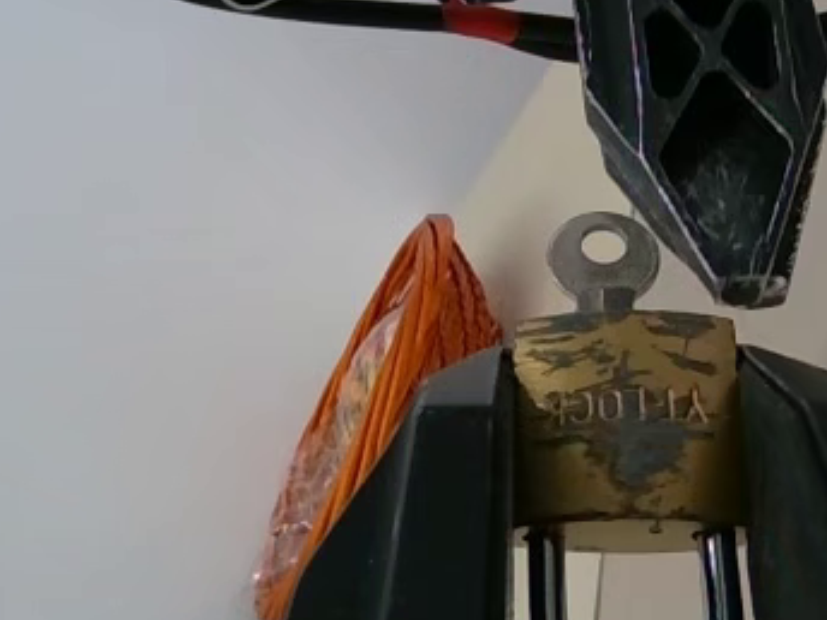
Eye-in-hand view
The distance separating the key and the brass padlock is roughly 2 cm.
